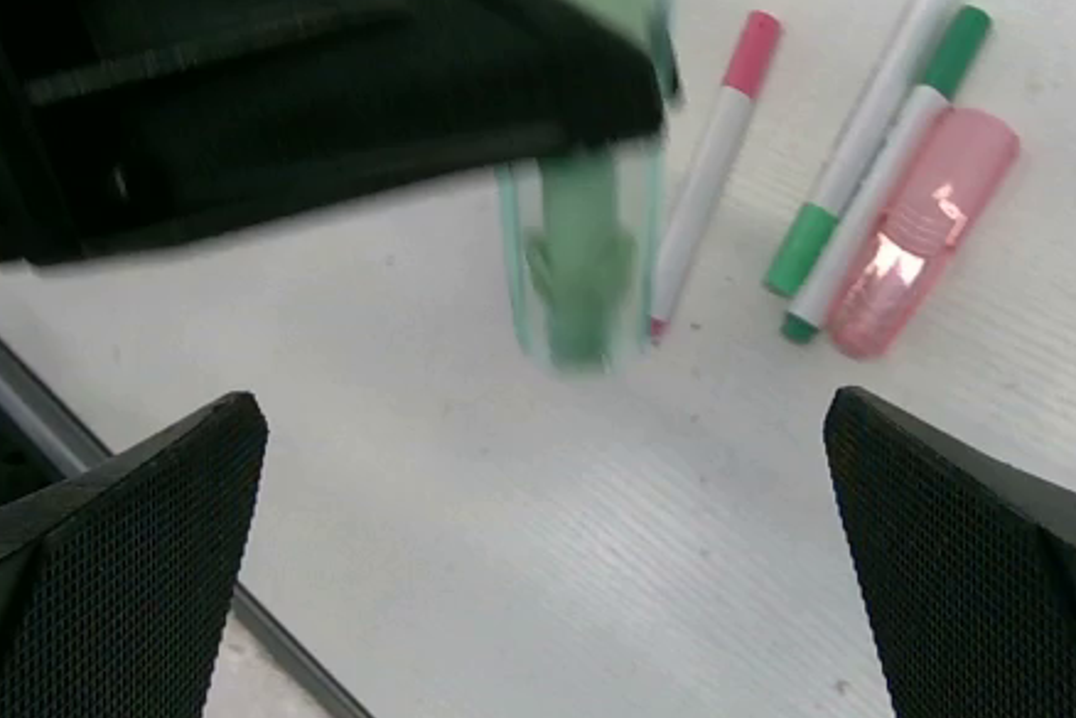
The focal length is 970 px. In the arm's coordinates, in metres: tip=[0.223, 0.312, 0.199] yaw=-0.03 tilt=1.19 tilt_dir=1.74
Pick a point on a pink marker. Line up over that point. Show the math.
Pink marker: at (716, 153)
Where the gripper would land: (810, 472)
Offset right in the picture ≈ -0.023 m
Offset up in the picture ≈ 0.110 m
Picture right, in the arm's axes = (cos(yaw), sin(yaw)) = (cos(-0.03), sin(-0.03)) = (1.000, -0.030)
Picture up, in the arm's axes = (-sin(yaw), cos(yaw)) = (0.030, 1.000)
Move = offset right × picture right + offset up × picture up = -0.023 × (1.000, -0.030) + 0.110 × (0.030, 1.000) = (-0.020, 0.111) m
Target = tip + move = (0.223, 0.312) + (-0.020, 0.111) = (0.203, 0.423) m
Distance to move = √((-0.020)² + 0.111²) = 0.113 m
Lined up before moving (within 0.02 m)? 0.113 ≥ 0.02, so no
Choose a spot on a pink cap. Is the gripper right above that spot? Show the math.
Pink cap: at (966, 156)
Where the gripper would land: (810, 472)
Offset right in the picture ≈ 0.057 m
Offset up in the picture ≈ 0.094 m
Picture right, in the arm's axes = (cos(yaw), sin(yaw)) = (cos(-0.03), sin(-0.03)) = (1.000, -0.030)
Picture up, in the arm's axes = (-sin(yaw), cos(yaw)) = (0.030, 1.000)
Move = offset right × picture right + offset up × picture up = 0.057 × (1.000, -0.030) + 0.094 × (0.030, 1.000) = (0.060, 0.092) m
Target = tip + move = (0.223, 0.312) + (0.060, 0.092) = (0.283, 0.404) m
Distance to move = √(0.060² + 0.092²) = 0.110 m
Lined up (within 0.02 m)? 0.110 ≥ 0.02, so no
